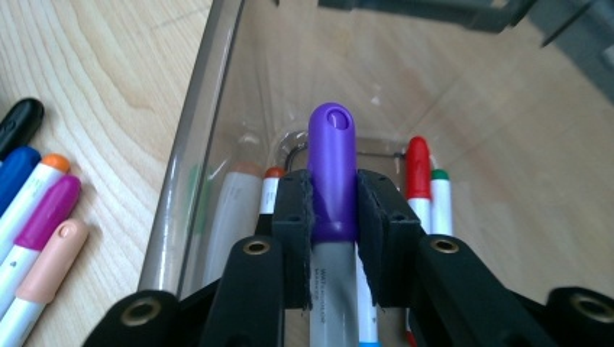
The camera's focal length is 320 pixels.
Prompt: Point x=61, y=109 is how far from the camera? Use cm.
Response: 22.4cm

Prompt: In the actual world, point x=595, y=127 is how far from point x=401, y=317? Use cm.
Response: 14.3cm

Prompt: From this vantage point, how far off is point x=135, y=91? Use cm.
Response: 23.4cm

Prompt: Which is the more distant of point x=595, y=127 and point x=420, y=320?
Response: point x=595, y=127

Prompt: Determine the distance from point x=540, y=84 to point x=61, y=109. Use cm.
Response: 29.9cm

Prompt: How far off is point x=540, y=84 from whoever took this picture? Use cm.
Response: 15.4cm

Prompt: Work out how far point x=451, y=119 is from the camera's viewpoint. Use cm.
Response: 20.6cm

